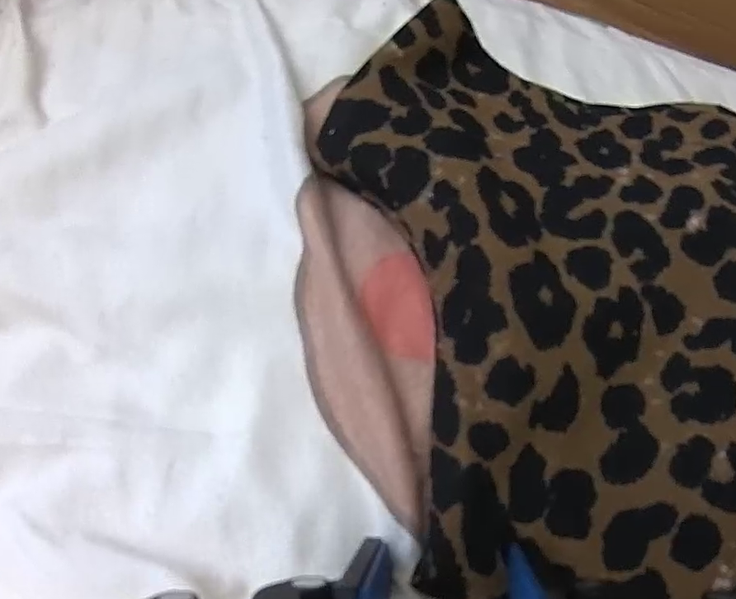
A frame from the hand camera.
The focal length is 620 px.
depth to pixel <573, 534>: 5.7in
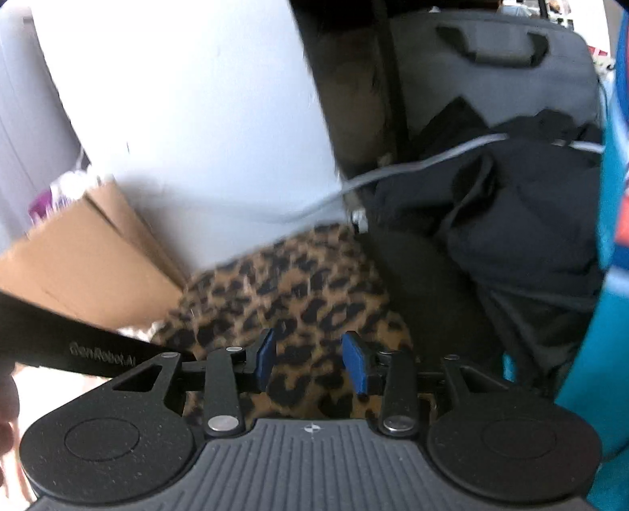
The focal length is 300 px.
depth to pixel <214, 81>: 8.0in
